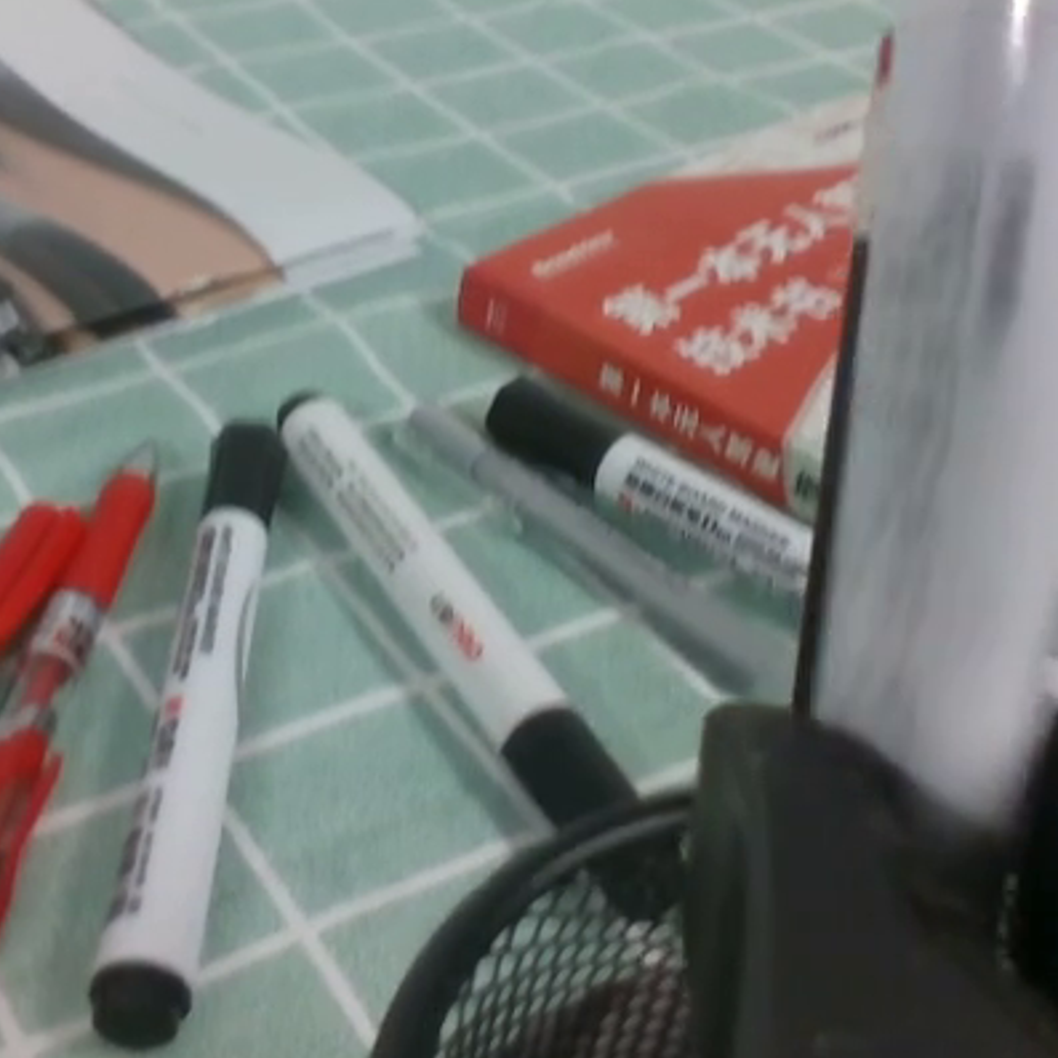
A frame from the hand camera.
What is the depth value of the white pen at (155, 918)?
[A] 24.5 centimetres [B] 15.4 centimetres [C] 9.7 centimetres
[A]
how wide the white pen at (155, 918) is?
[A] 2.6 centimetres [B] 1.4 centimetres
[B]
